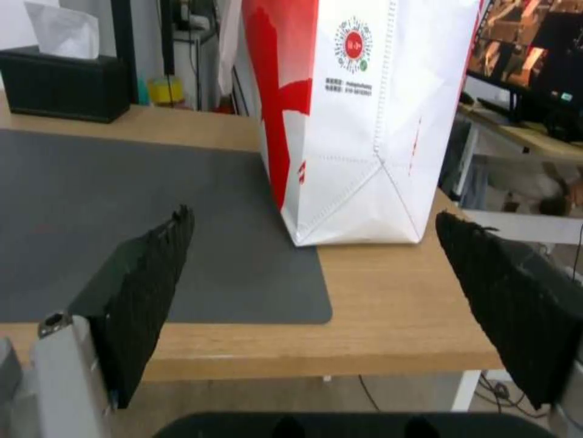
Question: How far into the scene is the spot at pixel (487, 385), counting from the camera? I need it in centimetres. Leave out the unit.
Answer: 127.9

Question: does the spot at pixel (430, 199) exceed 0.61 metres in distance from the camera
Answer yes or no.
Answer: no

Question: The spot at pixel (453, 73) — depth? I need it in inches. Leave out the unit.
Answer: 14.9

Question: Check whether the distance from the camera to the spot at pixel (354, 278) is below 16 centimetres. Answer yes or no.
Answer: no

